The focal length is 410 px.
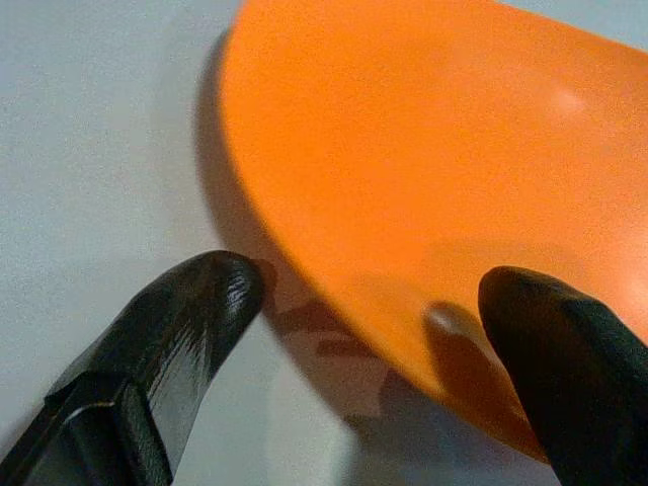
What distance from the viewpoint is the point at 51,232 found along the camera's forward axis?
0.330ft

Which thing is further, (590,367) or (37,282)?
(37,282)

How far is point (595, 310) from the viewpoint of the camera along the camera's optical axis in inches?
2.92

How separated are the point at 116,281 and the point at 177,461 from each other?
0.143 ft

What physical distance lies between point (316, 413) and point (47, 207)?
84mm

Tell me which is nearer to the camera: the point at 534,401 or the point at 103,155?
the point at 534,401

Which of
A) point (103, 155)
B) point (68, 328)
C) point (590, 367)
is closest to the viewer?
point (590, 367)

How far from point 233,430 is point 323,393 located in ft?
0.074

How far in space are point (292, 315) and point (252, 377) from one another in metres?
0.018

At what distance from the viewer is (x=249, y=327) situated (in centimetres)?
9.6

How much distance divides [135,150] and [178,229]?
0.101 feet

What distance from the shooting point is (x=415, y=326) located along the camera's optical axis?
0.303 ft

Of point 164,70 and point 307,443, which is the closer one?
point 307,443

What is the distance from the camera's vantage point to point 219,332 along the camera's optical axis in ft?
0.273

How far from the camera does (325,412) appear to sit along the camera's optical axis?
0.321 feet

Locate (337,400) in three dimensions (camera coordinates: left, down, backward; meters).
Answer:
(-0.003, 0.037, -0.096)

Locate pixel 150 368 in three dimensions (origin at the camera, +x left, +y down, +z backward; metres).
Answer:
(0.026, 0.018, -0.060)

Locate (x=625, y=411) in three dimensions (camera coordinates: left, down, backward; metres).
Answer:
(-0.044, 0.025, -0.060)

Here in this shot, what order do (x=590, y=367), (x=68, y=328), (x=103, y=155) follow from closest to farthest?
(x=590, y=367) → (x=68, y=328) → (x=103, y=155)

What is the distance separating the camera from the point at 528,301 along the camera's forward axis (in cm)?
8.6

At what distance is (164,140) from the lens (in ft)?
0.401

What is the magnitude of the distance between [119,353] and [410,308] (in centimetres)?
6.2

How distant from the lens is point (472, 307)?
0.104 meters
